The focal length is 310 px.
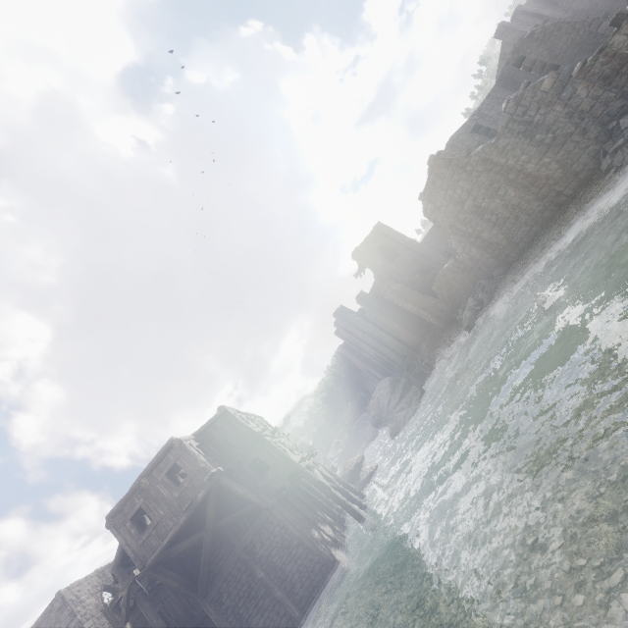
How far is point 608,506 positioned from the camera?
15.0ft

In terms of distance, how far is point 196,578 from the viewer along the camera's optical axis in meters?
15.3

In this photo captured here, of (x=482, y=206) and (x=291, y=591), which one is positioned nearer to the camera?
(x=291, y=591)

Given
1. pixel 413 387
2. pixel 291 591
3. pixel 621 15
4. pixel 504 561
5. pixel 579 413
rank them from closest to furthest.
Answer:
pixel 504 561 → pixel 579 413 → pixel 621 15 → pixel 291 591 → pixel 413 387

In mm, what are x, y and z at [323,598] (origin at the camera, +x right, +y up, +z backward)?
(428, -13054, -14430)

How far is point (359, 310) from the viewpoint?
4156cm

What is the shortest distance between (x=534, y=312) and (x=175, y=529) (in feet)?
60.9

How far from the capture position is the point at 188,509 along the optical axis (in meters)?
14.5

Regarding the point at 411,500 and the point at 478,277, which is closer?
the point at 411,500

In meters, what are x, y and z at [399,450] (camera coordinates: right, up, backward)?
(6.08, -9.70, -22.25)

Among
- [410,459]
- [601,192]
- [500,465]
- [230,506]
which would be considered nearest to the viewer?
[500,465]

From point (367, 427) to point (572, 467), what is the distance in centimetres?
5400

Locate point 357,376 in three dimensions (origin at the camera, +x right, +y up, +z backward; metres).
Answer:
(10.60, -15.13, -76.25)

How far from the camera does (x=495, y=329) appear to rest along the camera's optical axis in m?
17.5

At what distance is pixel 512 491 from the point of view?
277 inches

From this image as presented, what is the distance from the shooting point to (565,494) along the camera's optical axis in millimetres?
5543

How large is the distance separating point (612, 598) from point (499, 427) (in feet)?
21.2

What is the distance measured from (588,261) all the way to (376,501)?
16.2 metres

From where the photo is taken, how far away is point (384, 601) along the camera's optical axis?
9133mm

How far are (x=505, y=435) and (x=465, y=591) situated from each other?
432cm

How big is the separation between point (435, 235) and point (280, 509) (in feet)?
115

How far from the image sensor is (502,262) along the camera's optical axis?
66.5 feet
